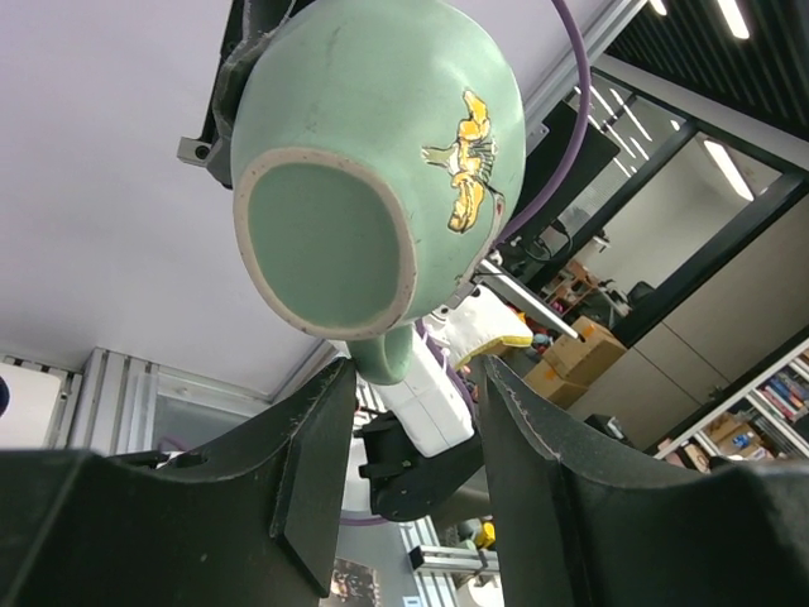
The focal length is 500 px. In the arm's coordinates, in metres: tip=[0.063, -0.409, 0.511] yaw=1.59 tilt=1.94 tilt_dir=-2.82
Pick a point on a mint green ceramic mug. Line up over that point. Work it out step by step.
Mint green ceramic mug: pixel (377, 158)
Going straight down, the gripper lands at: (400, 383)
Error right in the picture ≈ -0.044 m
Error up in the picture ≈ -0.033 m, after correcting for the viewing angle (in raw pixels, the point is above the landing spot)
Picture right, in the arm's axes = (cos(yaw), sin(yaw)) = (cos(1.59), sin(1.59)) = (-0.019, 1.000)
Picture up, in the arm's axes = (-sin(yaw), cos(yaw)) = (-1.000, -0.019)
Move = error right · picture right + error up · picture up = -0.044 · (-0.019, 1.000) + (-0.033) · (-1.000, -0.019) = (0.034, -0.043) m
New position = tip + move = (0.063, -0.409) + (0.034, -0.043) = (0.097, -0.452) m
Length of the move = √(0.034² + (-0.043)²) = 0.055 m
Lined up to begin with (within 0.02 m)? 0.055 ≥ 0.02, so no
